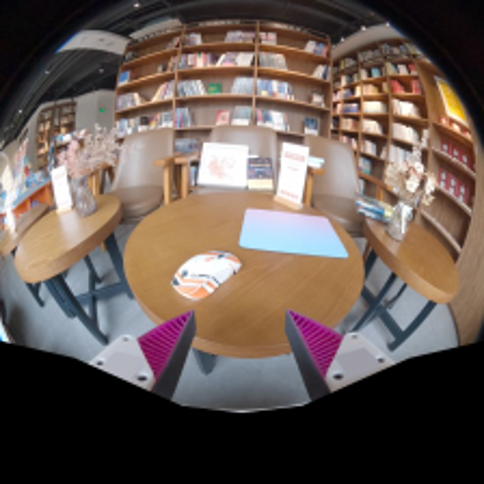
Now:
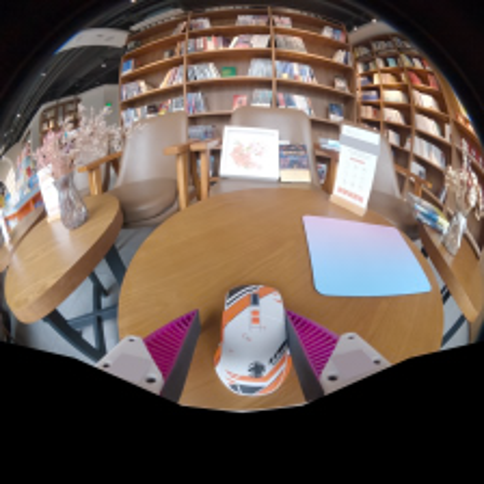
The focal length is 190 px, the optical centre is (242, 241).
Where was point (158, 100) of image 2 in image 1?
[150, 113]
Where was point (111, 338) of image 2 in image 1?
[103, 317]
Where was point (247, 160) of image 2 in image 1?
[220, 172]
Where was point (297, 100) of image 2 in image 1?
[273, 116]
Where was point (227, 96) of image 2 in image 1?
[212, 111]
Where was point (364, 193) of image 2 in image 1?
[298, 192]
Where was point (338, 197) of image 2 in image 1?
[280, 197]
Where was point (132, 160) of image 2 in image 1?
[126, 169]
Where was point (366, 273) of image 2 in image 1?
[280, 240]
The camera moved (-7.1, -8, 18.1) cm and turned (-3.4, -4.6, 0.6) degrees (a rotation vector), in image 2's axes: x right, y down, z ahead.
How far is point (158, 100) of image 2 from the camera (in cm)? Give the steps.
In image 1: (150, 113)
Lens distortion: too large to triangulate
Depth ≈ 151.3 cm
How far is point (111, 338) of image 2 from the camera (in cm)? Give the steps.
In image 1: (103, 317)
Lens distortion: too large to triangulate
Depth ≈ 59.5 cm
